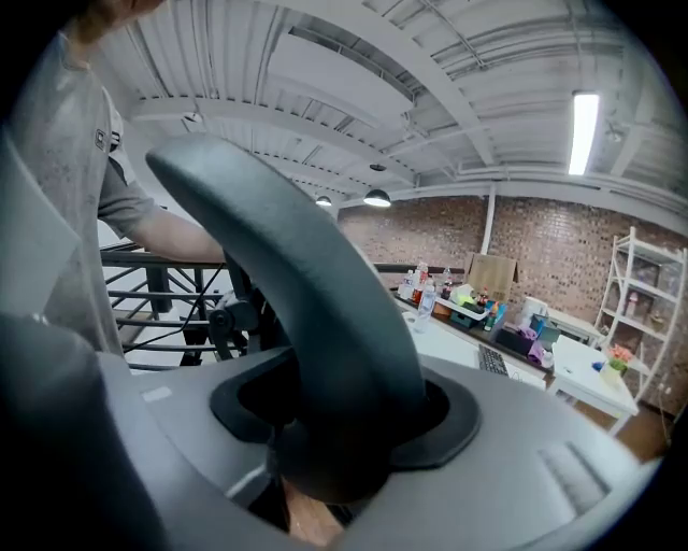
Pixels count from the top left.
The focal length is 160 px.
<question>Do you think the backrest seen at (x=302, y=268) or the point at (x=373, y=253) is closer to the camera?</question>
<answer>the backrest seen at (x=302, y=268)</answer>
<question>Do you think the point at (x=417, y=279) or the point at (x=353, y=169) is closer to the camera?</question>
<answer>the point at (x=417, y=279)</answer>
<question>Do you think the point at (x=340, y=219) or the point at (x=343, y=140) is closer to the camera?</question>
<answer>the point at (x=343, y=140)</answer>
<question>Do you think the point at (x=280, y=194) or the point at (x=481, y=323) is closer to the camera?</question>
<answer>the point at (x=280, y=194)</answer>
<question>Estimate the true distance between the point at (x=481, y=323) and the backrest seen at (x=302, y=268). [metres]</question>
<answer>1.26 m</answer>
